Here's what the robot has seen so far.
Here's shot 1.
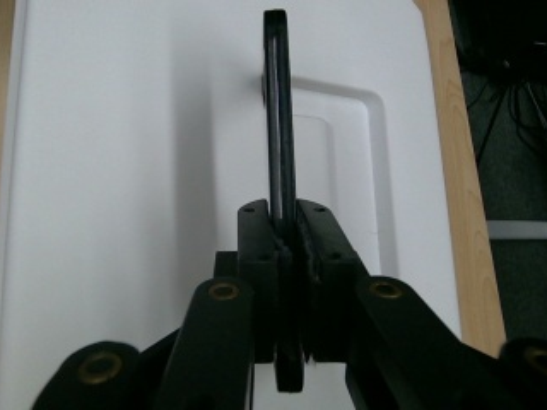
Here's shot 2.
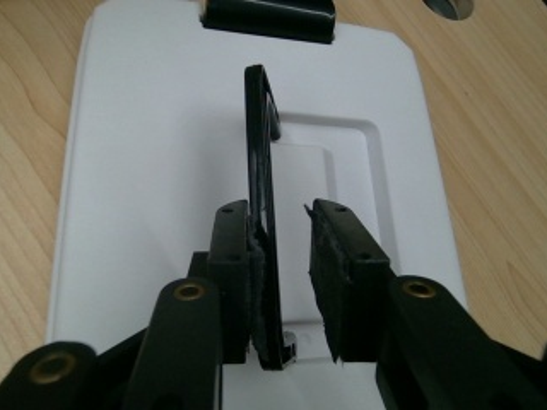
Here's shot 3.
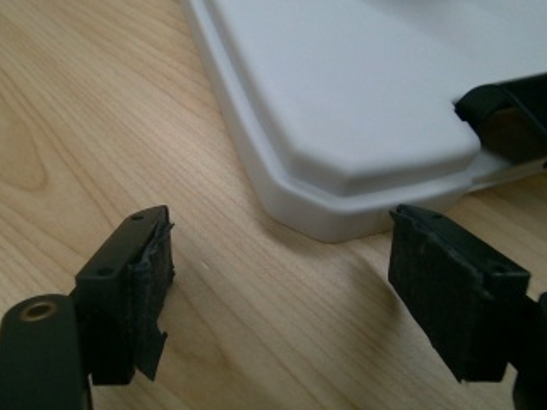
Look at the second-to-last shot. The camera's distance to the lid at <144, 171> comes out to 0.15 m.
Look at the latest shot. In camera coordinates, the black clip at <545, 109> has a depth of 0.10 m.
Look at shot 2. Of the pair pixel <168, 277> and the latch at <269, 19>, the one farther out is the latch at <269, 19>.
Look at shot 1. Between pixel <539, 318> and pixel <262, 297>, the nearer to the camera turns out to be pixel <262, 297>.
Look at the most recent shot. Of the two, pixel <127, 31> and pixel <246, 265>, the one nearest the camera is pixel <246, 265>.
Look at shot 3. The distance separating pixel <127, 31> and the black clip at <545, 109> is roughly 0.15 m.
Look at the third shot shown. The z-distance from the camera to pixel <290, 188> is 0.10 m.
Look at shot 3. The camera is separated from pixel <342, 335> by 0.10 m.
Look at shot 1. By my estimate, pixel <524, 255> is 1.35 m from the camera.
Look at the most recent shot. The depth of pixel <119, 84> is 0.14 m.
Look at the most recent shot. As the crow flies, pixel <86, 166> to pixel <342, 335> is 0.10 m.
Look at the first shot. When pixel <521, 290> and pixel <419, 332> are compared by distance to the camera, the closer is pixel <419, 332>.
